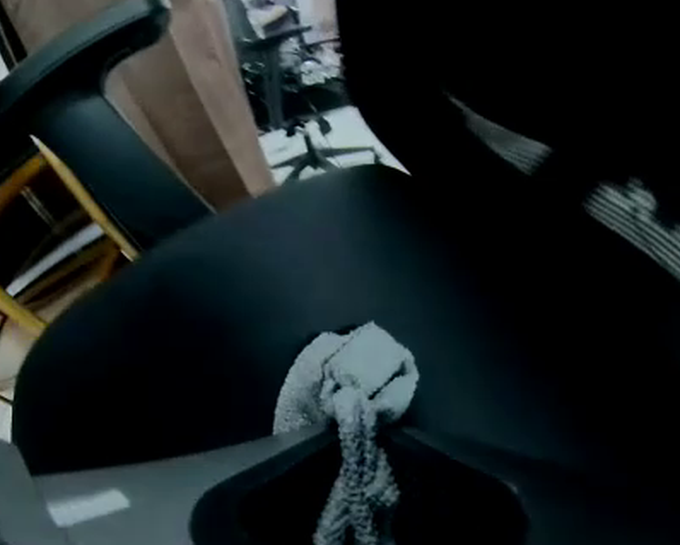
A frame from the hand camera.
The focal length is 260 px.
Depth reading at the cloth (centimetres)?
Approximately 10.2 cm.
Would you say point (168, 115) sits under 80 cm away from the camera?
Yes.
